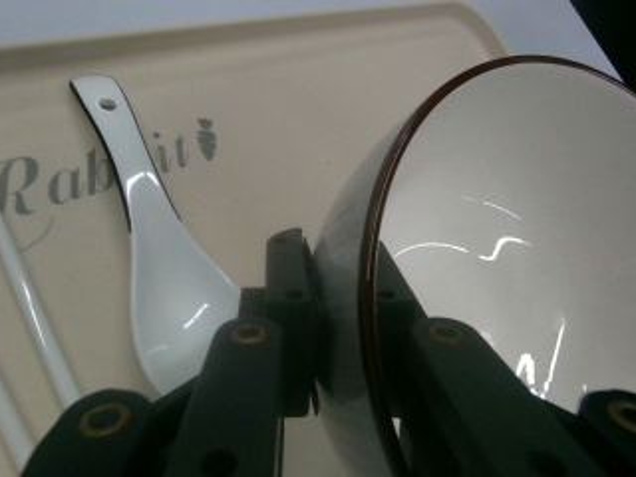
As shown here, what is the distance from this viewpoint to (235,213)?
0.587 ft

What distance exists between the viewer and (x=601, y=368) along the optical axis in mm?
154

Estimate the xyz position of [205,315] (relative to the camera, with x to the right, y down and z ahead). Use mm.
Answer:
(-41, 28, 153)

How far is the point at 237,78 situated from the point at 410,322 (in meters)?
0.164

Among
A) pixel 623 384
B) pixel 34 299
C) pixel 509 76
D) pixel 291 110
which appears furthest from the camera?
pixel 291 110

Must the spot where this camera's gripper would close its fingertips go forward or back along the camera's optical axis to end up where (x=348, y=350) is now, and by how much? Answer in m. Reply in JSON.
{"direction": "back", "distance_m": 0.039}

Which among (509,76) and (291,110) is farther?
(291,110)

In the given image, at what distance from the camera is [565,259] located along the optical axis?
161 millimetres

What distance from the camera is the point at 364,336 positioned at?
72mm

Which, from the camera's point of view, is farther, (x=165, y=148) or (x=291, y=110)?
(x=291, y=110)

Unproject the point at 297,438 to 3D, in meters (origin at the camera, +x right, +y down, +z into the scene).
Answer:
(-0.008, 0.076, 0.164)

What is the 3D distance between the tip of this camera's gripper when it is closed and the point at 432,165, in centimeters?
5.4

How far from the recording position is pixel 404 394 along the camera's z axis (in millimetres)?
70

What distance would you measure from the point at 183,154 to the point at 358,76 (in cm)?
12.3

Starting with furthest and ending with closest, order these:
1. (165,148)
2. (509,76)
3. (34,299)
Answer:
1. (165,148)
2. (34,299)
3. (509,76)

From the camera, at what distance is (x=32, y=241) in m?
0.134

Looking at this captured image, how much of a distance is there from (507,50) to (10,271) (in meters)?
0.374

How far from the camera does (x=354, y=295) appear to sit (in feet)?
0.246

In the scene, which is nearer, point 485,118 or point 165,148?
point 485,118

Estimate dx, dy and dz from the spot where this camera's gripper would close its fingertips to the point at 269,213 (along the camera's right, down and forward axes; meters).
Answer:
(-0.021, -0.018, 0.074)

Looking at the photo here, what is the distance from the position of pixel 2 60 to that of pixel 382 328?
157 millimetres

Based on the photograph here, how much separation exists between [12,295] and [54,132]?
0.198 feet

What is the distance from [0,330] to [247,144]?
0.119 metres

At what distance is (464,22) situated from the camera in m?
0.325

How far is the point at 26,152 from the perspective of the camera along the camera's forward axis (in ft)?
0.462

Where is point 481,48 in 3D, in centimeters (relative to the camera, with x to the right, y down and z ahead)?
(12.1, -14.1, 33.1)

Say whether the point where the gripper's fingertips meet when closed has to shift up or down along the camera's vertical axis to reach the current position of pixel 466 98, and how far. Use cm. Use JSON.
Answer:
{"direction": "up", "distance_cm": 4.3}
